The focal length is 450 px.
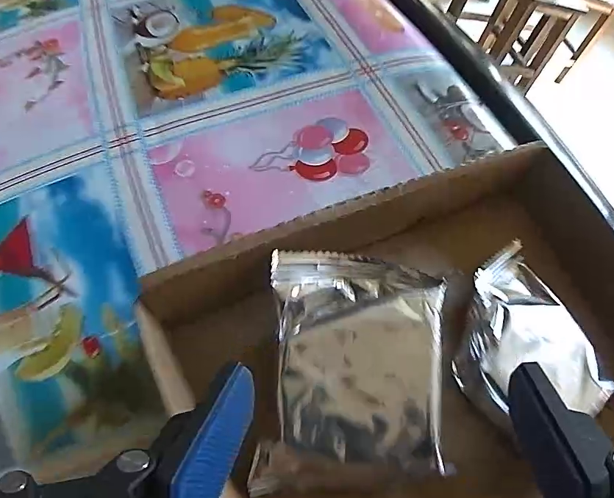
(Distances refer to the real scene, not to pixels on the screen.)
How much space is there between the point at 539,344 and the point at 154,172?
19.2 cm

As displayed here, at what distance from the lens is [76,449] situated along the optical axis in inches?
5.84

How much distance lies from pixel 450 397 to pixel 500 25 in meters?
1.691

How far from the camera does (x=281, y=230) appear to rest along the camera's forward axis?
16.0 cm

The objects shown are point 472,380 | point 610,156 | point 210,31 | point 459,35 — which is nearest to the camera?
point 472,380

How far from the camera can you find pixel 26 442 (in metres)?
0.145

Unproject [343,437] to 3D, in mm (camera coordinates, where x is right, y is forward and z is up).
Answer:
(11, 143, -63)

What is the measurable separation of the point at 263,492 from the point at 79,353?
91mm

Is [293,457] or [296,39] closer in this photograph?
[293,457]

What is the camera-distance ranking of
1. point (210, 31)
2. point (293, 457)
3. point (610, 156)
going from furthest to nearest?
point (610, 156)
point (210, 31)
point (293, 457)

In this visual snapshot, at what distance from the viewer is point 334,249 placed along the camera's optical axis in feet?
0.597

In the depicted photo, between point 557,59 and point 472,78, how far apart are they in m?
1.690

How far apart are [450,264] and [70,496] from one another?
0.179 meters

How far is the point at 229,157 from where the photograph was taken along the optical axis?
22.3cm

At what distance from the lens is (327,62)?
0.858 ft

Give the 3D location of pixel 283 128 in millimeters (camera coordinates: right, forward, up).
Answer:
(-14, 236, 64)

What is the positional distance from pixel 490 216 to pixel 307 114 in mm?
113

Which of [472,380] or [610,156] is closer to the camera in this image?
[472,380]

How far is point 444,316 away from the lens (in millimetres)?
188

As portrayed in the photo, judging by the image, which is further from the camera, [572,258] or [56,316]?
[572,258]

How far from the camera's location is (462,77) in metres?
0.287

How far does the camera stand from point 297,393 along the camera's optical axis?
0.147 meters

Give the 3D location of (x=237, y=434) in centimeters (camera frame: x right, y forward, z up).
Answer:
(-1.8, 10.3, -4.5)
